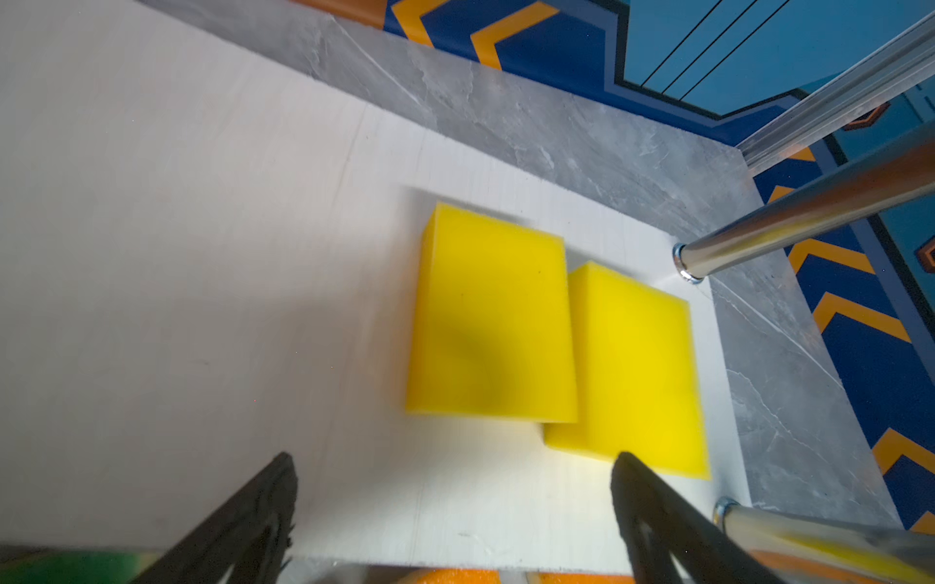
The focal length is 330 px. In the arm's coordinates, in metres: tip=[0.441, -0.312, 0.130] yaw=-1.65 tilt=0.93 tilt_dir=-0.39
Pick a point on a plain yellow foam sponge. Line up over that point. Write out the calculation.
Plain yellow foam sponge: at (491, 361)
Going straight down, the gripper lands at: (409, 464)
Error right in the image: about 0.025 m
Error up in the image: about 0.035 m
Image right, in the arm's axes = (cos(yaw), sin(yaw)) = (cos(-1.65), sin(-1.65)) = (-0.079, -0.997)
Image up, in the arm's axes = (-sin(yaw), cos(yaw)) = (0.997, -0.079)
Move = error right * image right + error up * image up = 0.025 * (-0.079, -0.997) + 0.035 * (0.997, -0.079) = (0.033, -0.028) m
New position = tip + move = (0.441, -0.312) + (0.033, -0.028) = (0.474, -0.340) m
Length of the move = sqrt(0.033^2 + (-0.028)^2) = 0.043 m
Lined up already (within 0.02 m)? 0.043 >= 0.02, so no
